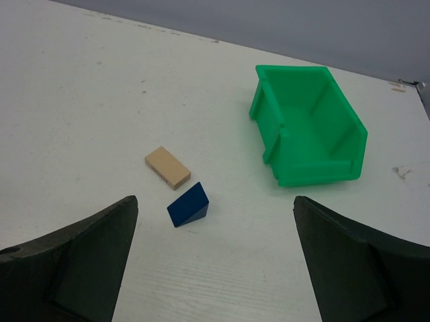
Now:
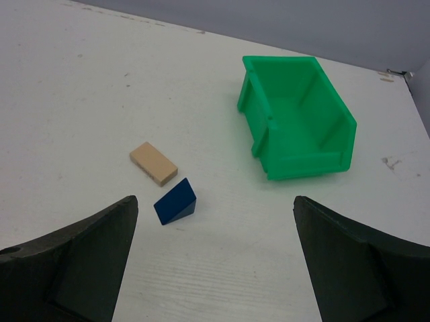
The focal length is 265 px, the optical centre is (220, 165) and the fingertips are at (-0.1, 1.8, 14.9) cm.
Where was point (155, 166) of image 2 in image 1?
[169, 170]
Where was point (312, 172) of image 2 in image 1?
[322, 180]
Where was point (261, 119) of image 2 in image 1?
[272, 126]
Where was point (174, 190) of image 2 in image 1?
[187, 194]
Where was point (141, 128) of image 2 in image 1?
[156, 133]
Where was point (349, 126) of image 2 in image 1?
[359, 135]
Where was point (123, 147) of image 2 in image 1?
[139, 151]
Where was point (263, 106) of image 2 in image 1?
[275, 114]
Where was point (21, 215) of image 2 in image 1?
[41, 213]
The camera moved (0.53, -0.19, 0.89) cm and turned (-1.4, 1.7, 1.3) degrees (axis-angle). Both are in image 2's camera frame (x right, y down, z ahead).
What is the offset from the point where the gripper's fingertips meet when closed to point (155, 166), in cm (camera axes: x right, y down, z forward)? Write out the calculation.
Match in image 1: (169, 170)
Lens distortion: small
Corrected for the turn = (169, 170) rotated by (1.4, -1.7, -1.3) degrees = (161, 165)
Shift in x = 161 - 155 = 6 px, too small to triangulate
Depth ≈ 32.7 cm
Right of the camera = (x - centre x) * depth / focal length = (155 - 220) * 32.7 / 265 = -8.0 cm
Down from the camera = (y - centre y) * depth / focal length = (166 - 165) * 32.7 / 265 = 0.1 cm
From the fingertips = (right, down, depth) - fingertips = (-8.0, 0.1, 32.7) - (-0.1, 1.8, 14.9) = (-7.9, -1.7, 17.8) cm
Between the fingers? no
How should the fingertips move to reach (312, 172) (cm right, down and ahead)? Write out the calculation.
Match in image 1: (322, 180)
Lens distortion: small
Corrected for the turn = (322, 180) rotated by (1.4, -1.7, -1.3) degrees = (313, 171)
Shift in x = 313 - 312 = 1 px, too small to triangulate
Depth ≈ 34.4 cm
Right of the camera = (x - centre x) * depth / focal length = (312 - 220) * 34.4 / 265 = 11.9 cm
Down from the camera = (y - centre y) * depth / focal length = (172 - 165) * 34.4 / 265 = 0.9 cm
From the fingertips = (right, down, depth) - fingertips = (11.9, 0.9, 34.4) - (-0.1, 1.8, 14.9) = (12.0, -0.9, 19.5) cm
Between the fingers? no
